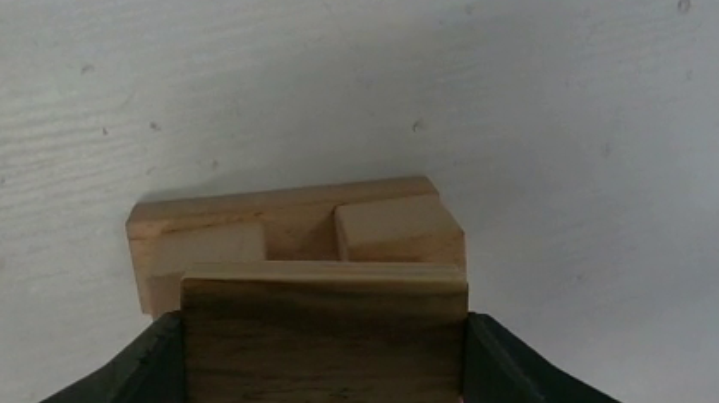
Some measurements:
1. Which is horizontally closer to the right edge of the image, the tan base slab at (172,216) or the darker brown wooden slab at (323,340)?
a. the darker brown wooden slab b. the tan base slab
a
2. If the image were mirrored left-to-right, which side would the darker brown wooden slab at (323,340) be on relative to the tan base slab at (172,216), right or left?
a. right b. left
b
